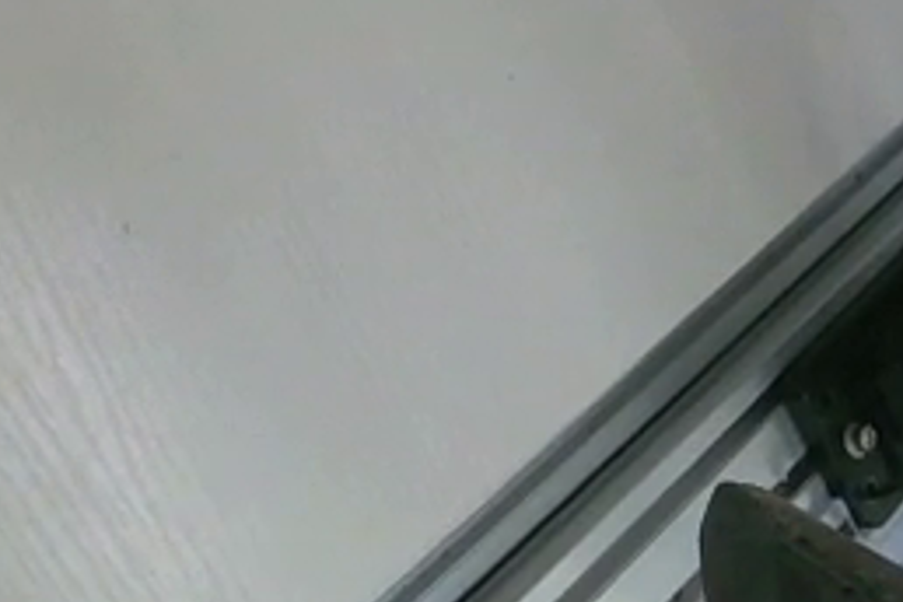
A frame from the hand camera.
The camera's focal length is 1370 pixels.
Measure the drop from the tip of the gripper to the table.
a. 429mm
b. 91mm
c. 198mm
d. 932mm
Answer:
c
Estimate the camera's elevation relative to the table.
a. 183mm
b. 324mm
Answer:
b
